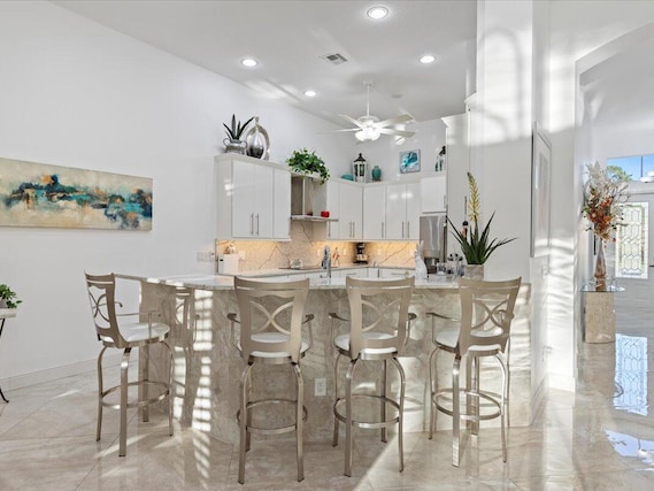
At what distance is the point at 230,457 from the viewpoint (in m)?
2.71

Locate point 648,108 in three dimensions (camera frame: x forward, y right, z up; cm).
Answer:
(695, 518, 220)

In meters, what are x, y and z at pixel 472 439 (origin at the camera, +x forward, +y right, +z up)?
(3.01, 1.02, -1.36)

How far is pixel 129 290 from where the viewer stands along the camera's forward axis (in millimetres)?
4745

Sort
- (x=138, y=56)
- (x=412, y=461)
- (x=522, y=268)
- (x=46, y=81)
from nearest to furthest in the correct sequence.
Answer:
(x=412, y=461) < (x=522, y=268) < (x=46, y=81) < (x=138, y=56)

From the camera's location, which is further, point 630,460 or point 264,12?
point 264,12

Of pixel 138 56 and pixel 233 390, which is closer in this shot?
pixel 233 390

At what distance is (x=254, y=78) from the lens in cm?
580

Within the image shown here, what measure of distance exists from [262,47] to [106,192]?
2.37 meters

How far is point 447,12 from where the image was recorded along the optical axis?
405 cm

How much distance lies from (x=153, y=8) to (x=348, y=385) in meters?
3.93

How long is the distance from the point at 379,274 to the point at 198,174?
11.0 ft

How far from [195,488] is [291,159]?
191 inches

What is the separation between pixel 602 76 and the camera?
553 cm

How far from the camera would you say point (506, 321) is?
8.87 ft

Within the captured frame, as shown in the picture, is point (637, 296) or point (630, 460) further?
point (637, 296)

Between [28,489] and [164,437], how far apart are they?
82 cm

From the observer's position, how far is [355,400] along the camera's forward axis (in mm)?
3082

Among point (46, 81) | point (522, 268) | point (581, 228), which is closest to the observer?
point (522, 268)

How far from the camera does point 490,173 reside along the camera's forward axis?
334 cm

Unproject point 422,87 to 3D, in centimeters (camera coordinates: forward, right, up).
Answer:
(597, 132, 219)

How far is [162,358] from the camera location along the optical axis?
3.42 meters

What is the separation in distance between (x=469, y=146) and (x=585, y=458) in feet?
9.19
